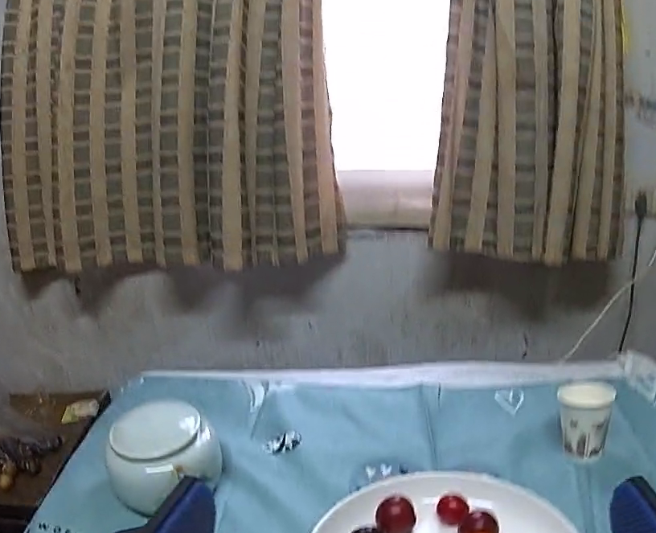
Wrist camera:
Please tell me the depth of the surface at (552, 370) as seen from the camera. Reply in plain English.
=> The camera is separated from the surface at (552, 370) by 0.702 m.
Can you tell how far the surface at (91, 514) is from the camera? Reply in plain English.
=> The distance between the lens and the surface at (91, 514) is 0.453 m.
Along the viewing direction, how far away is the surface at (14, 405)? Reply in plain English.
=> The surface at (14, 405) lies at roughly 1.212 m from the camera.
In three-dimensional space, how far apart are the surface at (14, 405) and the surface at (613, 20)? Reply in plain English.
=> distance from the surface at (14, 405) to the surface at (613, 20) is roughly 1.837 m
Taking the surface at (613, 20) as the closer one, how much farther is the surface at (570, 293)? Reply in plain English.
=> The surface at (570, 293) is farther from the camera than the surface at (613, 20) by 0.303 m.
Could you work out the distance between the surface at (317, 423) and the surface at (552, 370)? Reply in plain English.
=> The surface at (552, 370) lies at a distance from the surface at (317, 423) of about 0.376 m.
